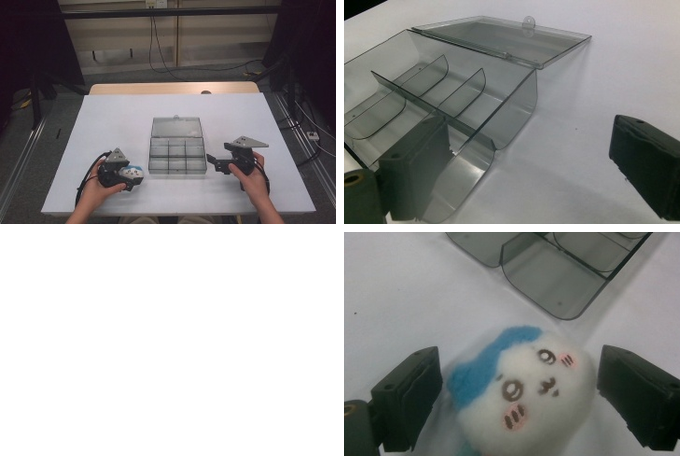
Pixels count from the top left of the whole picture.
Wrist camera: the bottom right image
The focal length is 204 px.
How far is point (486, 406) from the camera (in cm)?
8.1
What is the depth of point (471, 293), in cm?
13.6
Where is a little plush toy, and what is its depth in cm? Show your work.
Location: (521, 387)
Edges: (449, 391), (593, 391)
Apparent size = 593 − 449 = 144 px
True size ≈ 6.0 cm
Distance from the camera = focal length × true size / apparent size = 204 × 6.0 / 144 = 8.5 cm
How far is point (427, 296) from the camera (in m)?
0.131
